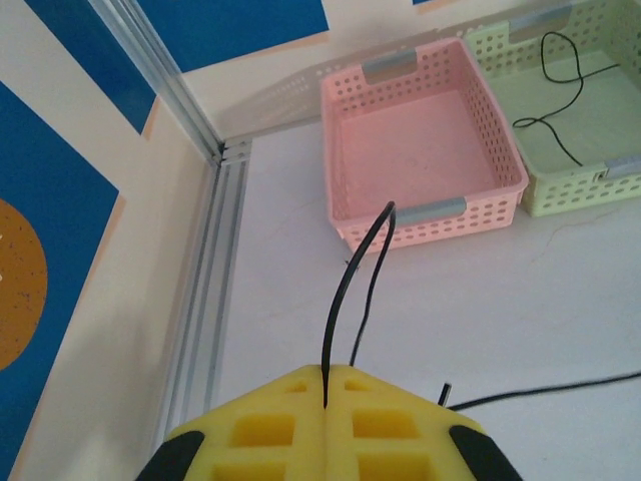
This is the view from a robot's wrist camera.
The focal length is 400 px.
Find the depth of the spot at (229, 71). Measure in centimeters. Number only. 63.9
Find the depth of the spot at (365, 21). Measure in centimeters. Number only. 57.6
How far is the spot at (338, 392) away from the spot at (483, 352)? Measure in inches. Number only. 14.3
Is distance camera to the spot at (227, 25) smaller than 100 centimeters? yes
